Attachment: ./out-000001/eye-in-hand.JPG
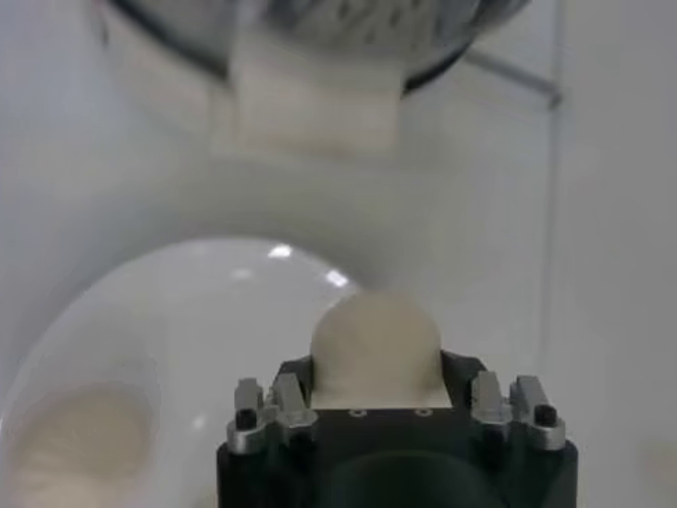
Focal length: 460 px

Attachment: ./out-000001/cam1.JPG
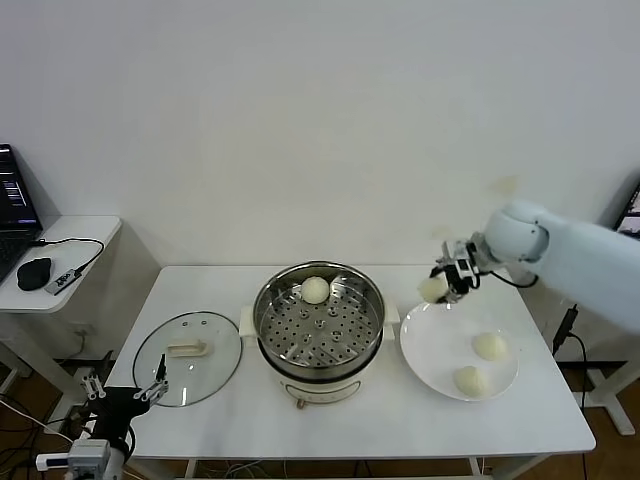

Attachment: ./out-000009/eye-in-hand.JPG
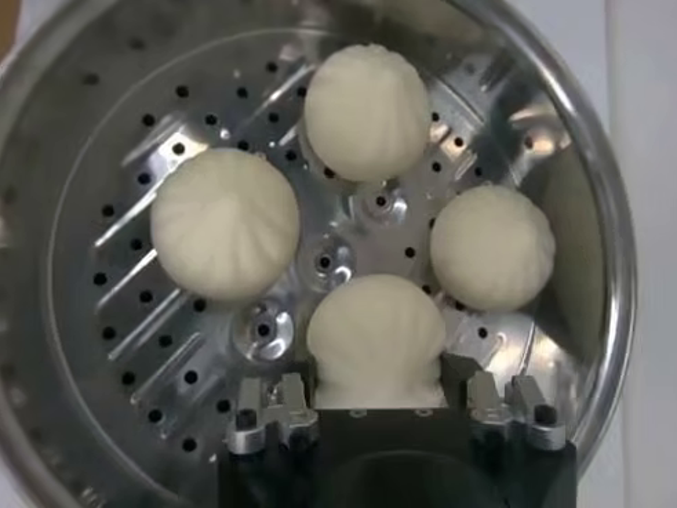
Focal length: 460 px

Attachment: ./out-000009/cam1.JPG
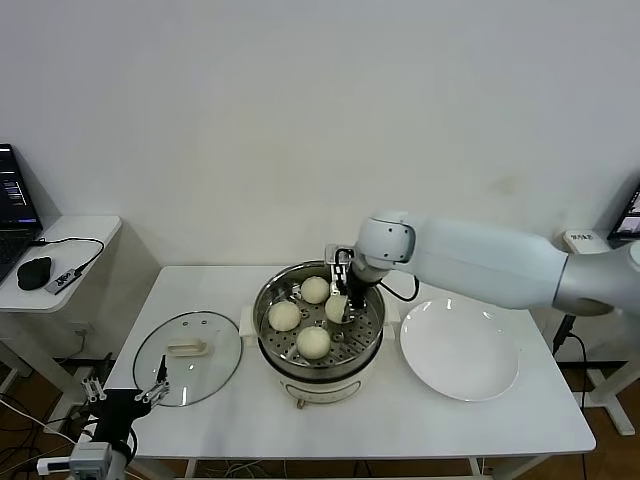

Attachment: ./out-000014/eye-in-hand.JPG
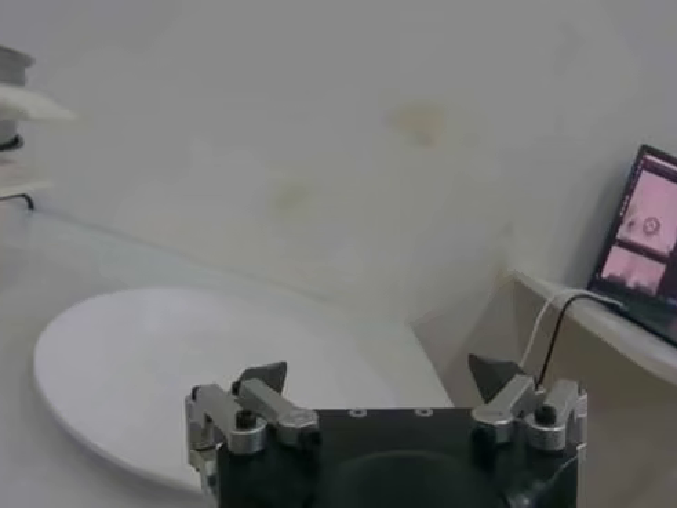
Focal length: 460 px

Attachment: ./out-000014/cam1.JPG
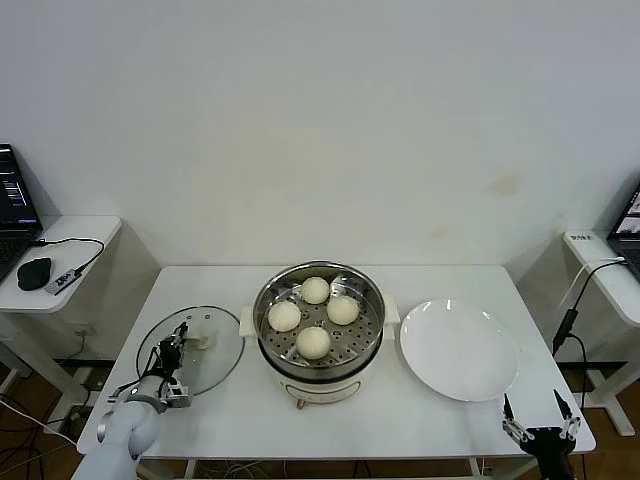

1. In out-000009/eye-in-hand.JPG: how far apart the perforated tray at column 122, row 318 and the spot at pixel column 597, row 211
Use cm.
The distance is about 25.8 centimeters.
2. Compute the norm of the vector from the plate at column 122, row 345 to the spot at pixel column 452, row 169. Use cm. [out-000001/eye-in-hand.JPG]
I get 34.2 centimeters.
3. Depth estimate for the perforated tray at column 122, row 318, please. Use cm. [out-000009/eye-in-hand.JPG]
The depth is 23.7 centimeters.
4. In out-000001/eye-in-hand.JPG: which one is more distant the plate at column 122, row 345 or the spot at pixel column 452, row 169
The farther one is the spot at pixel column 452, row 169.
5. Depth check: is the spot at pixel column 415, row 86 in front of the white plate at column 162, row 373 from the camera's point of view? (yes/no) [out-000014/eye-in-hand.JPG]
no
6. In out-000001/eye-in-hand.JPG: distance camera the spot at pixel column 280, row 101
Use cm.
I'd estimate 20.7 centimeters.
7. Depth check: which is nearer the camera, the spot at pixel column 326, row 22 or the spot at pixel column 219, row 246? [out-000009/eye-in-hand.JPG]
It looks like the spot at pixel column 219, row 246 is nearer.
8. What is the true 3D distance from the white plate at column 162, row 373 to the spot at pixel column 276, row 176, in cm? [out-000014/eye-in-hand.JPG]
Close to 38.1 centimeters.
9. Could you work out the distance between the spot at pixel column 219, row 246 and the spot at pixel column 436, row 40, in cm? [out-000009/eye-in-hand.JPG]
Estimated: 17.0 centimeters.
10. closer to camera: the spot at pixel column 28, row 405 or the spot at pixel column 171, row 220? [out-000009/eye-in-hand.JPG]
Closer: the spot at pixel column 28, row 405
